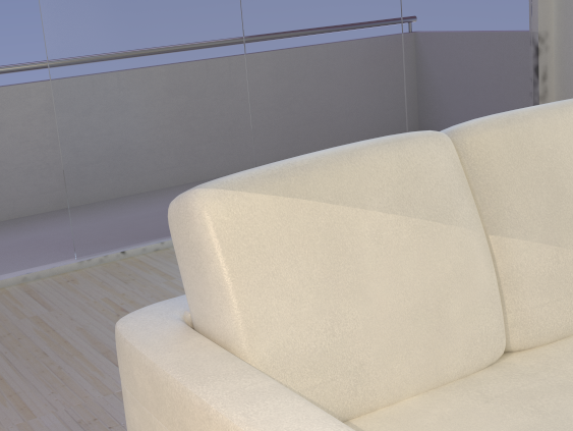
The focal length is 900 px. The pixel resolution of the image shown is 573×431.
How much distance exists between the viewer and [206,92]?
4.36 m

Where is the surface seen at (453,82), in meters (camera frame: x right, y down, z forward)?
(0.95, -0.76, 5.20)

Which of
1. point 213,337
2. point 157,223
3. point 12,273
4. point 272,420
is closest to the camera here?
point 272,420

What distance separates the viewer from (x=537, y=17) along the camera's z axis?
543 cm

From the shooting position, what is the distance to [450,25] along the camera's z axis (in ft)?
16.8

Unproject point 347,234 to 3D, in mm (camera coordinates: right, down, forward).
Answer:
(116, 37, 1725)

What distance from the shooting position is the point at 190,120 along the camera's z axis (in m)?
4.34

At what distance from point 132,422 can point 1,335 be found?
1811 millimetres

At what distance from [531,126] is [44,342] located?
199 centimetres

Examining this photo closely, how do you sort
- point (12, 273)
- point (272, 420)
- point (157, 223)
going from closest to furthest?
point (272, 420) < point (12, 273) < point (157, 223)

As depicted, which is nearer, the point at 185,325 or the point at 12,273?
the point at 185,325

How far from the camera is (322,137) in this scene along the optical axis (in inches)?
188

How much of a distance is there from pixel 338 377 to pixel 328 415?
0.36 meters

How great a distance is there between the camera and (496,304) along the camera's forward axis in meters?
1.90

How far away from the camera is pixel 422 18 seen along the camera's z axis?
500cm

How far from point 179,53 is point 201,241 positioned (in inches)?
109

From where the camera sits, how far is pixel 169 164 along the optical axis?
14.2 ft

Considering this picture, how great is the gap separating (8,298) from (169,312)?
2.22 meters

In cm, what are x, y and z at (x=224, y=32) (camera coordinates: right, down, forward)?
(-30, -89, 435)

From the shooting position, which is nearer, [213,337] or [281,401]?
[281,401]

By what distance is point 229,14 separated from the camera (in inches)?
171

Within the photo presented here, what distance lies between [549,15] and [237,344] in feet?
14.6

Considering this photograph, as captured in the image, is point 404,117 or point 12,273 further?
point 404,117
